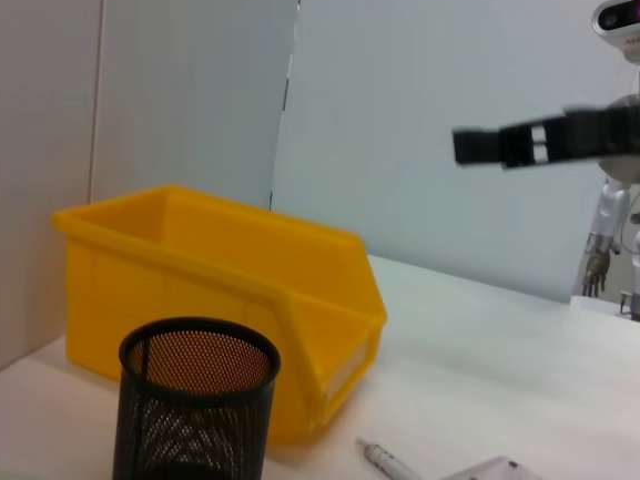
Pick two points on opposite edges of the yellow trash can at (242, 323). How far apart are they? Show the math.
Actual span ≈ 23.9 cm
Opposite edges: (66, 276), (374, 359)
Span in pixels = sqrt((374 - 66)^2 + (359 - 276)^2) = 319 px
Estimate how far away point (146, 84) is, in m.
0.585
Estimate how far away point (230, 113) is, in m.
0.750
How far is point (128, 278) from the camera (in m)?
0.465
